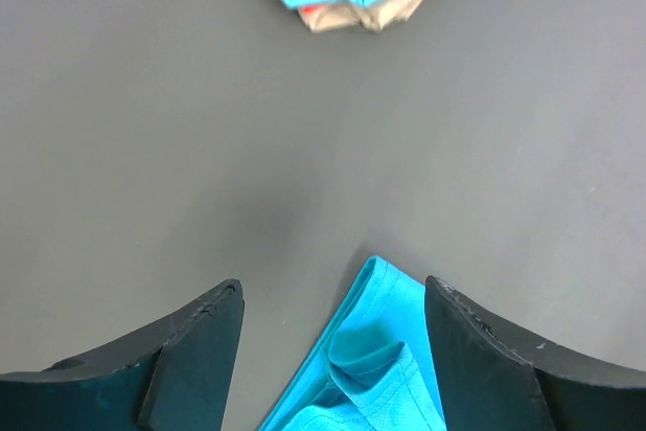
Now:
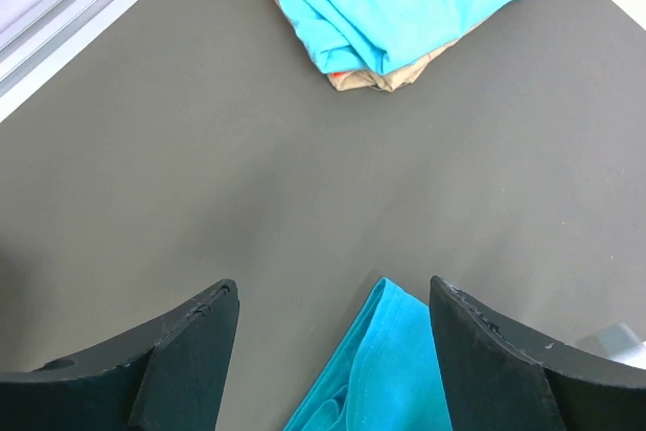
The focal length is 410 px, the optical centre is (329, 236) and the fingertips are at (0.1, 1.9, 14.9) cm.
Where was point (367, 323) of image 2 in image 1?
[354, 305]
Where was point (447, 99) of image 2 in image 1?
[450, 38]
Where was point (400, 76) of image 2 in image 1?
[390, 9]
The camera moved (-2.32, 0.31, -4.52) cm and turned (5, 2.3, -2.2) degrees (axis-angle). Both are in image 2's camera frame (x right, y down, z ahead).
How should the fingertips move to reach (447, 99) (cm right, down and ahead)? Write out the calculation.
Same point in image 1: (450, 38)
Lens distortion: small, but there's too little parallax to triangulate reliably
Depth by eye ≈ 35.5 cm
Right of the camera = (x − centre x) × depth / focal length = (447 − 329) × 35.5 / 410 = 10.2 cm
Down from the camera = (y − centre y) × depth / focal length = (99 − 236) × 35.5 / 410 = -11.9 cm
From the fingertips = (right, down, depth) − fingertips = (10.2, -11.9, 35.5) − (0.1, 1.9, 14.9) = (10.1, -13.8, 20.6) cm
Would the fingertips close on that exact spot? no
